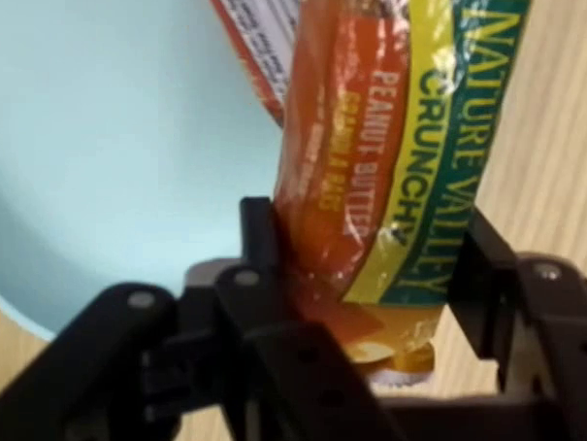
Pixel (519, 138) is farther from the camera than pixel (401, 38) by 133 mm.
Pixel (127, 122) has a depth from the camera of 235 mm.
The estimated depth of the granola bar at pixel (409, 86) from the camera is 124 mm.
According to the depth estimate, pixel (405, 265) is 143 mm from the camera.
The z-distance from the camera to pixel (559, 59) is 245 mm.
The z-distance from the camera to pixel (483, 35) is 120 mm.
